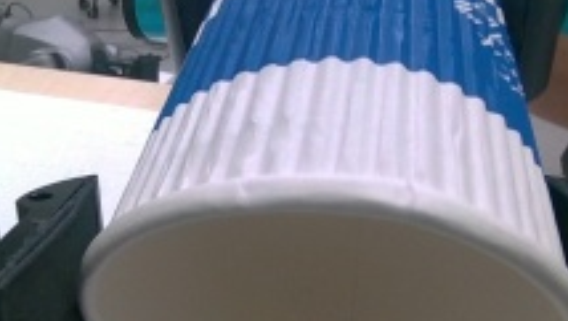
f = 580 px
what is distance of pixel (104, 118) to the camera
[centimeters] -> 48 cm
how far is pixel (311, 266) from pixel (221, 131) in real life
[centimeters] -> 2 cm
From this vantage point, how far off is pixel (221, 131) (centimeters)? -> 7 cm
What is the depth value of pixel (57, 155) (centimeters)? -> 41 cm
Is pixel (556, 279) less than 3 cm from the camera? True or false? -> false
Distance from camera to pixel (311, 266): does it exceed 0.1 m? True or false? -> false
